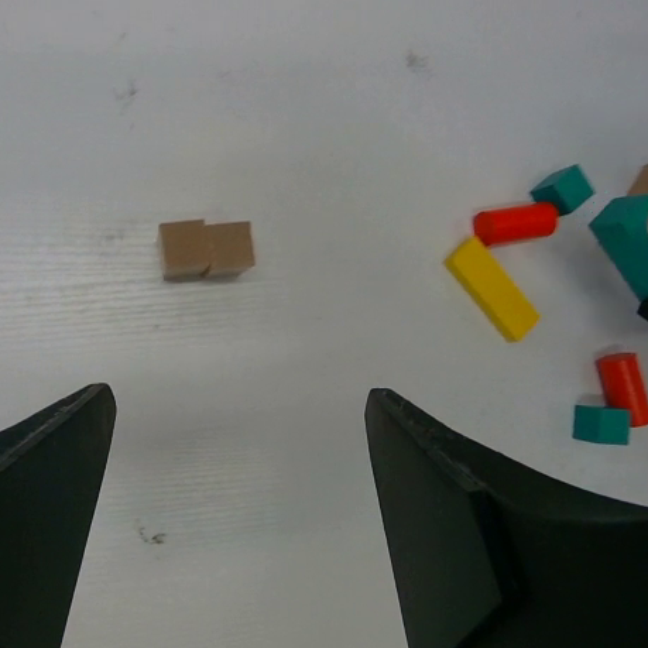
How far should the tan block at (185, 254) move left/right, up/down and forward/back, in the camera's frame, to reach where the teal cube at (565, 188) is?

right: 9.7 inches, up: 2.2 inches, forward: 3.0 inches

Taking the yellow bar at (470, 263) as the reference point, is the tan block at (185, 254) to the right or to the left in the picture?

left

